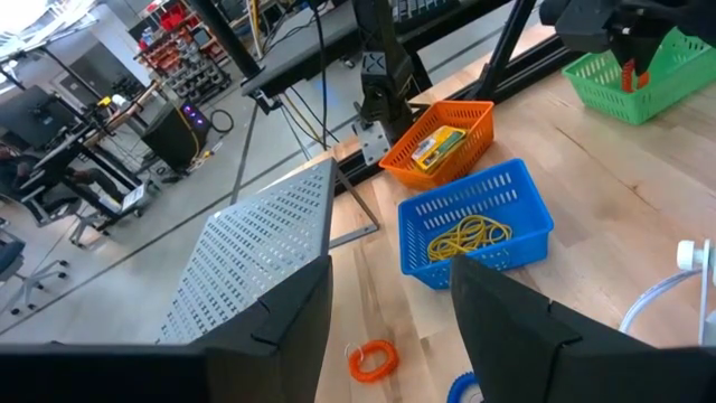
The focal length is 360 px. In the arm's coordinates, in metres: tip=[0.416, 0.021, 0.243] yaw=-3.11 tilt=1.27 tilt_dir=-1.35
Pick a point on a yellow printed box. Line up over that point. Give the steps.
Yellow printed box: pixel (435, 147)
Going straight down, the gripper lands: below the picture
Error right in the picture ~ -0.012 m
Error up in the picture ~ 0.372 m
Picture right, in the arm's axes = (cos(yaw), sin(yaw)) = (cos(-3.11), sin(-3.11)) = (-1.000, -0.032)
Picture up, in the arm's axes = (-sin(yaw), cos(yaw)) = (0.032, -1.000)
Move = error right * picture right + error up * picture up = -0.012 * (-1.000, -0.032) + 0.372 * (0.032, -1.000) = (0.024, -0.372) m
Target = tip + move = (0.416, 0.021) + (0.024, -0.372) = (0.440, -0.351) m
Distance to move = sqrt(0.024**2 + (-0.372)**2) = 0.373 m
Lined up already (within 0.02 m)? 0.373 >= 0.02, so no
